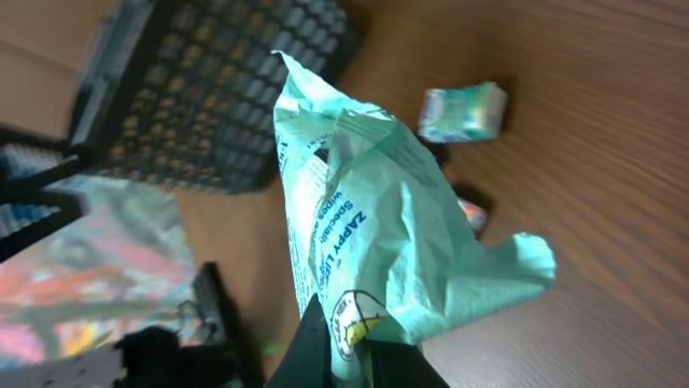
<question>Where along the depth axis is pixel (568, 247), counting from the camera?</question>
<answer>27.9 cm</answer>
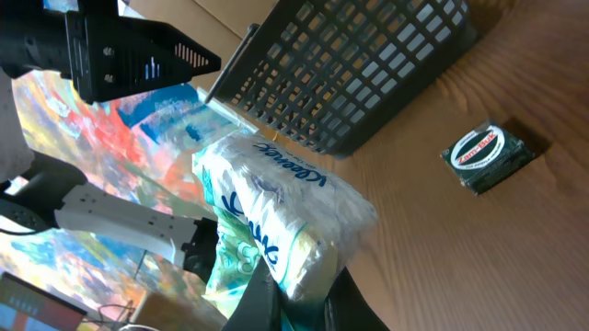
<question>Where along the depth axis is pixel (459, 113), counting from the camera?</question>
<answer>39.4 cm</answer>
